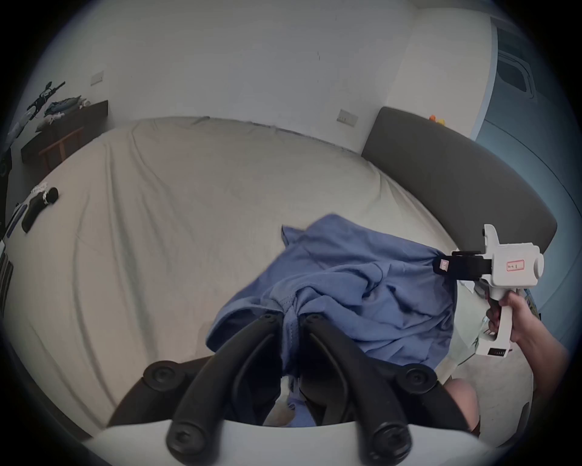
[request] Of the surface at (218, 208) and the surface at (411, 222), which is a longer way from the camera?
[reply] I'd go with the surface at (411, 222).
[request] Which one is deeper in the image, the surface at (208, 159) or the surface at (308, 122)?
[reply] The farther one is the surface at (308, 122).
[request] I'd like to know the distance between the surface at (288, 141) and the surface at (172, 181).
[reply] About 0.709 meters, straight-line.
[request] How much more distant from the viewpoint is the surface at (288, 141) than the surface at (252, 246)?
[reply] Roughly 0.596 meters.
[request] Depth reading at the surface at (172, 181)?
[reply] I'd say 0.337 meters.
